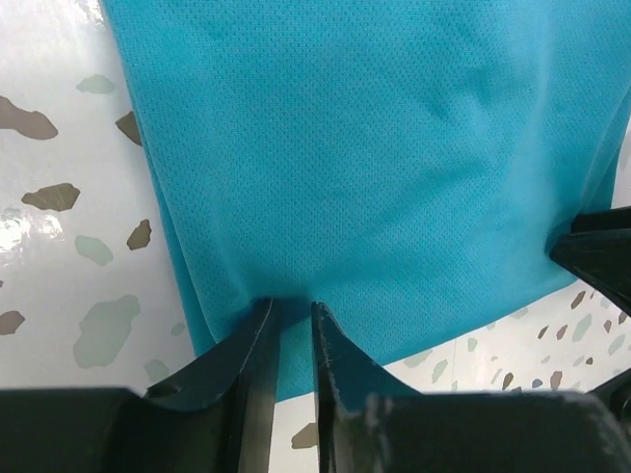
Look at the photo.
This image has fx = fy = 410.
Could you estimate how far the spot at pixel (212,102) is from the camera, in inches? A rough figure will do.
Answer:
Roughly 5 in
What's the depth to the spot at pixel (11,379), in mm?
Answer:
Roughly 121 mm
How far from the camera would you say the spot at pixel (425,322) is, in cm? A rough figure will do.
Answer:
Roughly 18 cm
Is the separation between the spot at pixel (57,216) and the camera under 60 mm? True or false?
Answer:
False
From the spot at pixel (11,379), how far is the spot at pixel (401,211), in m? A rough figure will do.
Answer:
Roughly 0.14 m
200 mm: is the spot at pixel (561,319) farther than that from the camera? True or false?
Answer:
True
